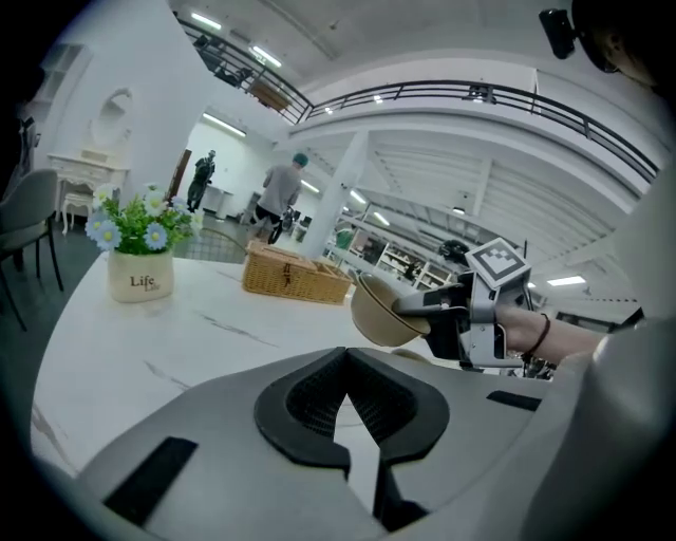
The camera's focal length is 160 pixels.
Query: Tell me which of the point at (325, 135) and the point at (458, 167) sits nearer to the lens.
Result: The point at (458, 167) is nearer the lens.
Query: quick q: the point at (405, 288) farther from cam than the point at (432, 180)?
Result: No
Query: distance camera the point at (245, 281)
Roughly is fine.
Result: The camera is 0.3 m from the point at (245, 281).
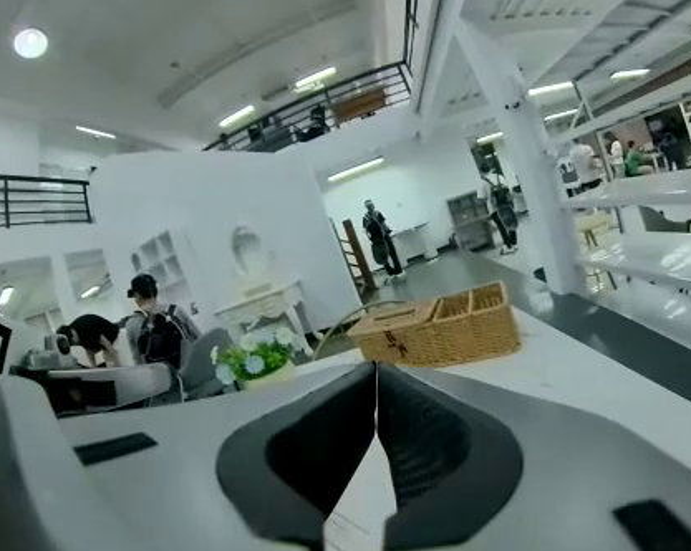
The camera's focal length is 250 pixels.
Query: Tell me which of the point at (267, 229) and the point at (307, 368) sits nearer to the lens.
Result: The point at (307, 368) is nearer the lens.
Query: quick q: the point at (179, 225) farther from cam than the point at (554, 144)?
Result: Yes
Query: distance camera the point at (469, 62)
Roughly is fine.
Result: The camera is 1.4 m from the point at (469, 62).
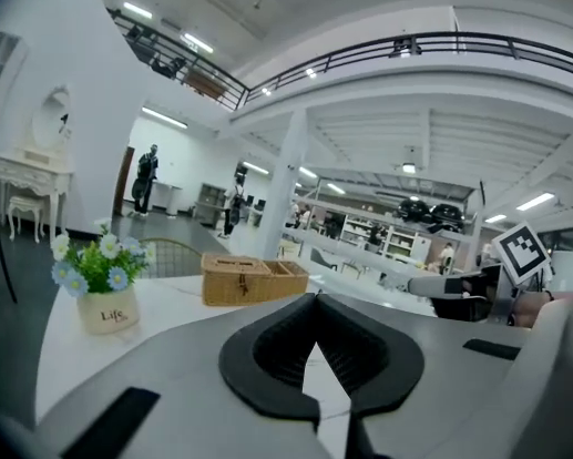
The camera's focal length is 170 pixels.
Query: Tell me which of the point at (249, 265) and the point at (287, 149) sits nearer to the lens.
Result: The point at (249, 265) is nearer the lens.
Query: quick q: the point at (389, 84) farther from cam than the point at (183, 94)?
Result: No
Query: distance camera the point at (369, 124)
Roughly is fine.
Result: The camera is 2.1 m from the point at (369, 124).
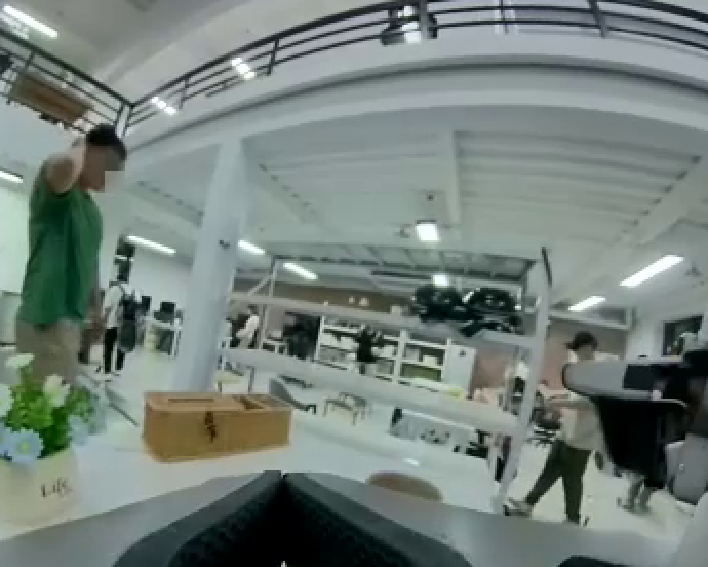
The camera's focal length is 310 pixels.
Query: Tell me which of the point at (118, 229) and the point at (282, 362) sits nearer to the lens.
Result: The point at (282, 362) is nearer the lens.
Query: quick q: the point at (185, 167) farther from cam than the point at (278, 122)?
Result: Yes
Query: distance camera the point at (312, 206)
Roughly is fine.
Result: The camera is 4.0 m from the point at (312, 206).
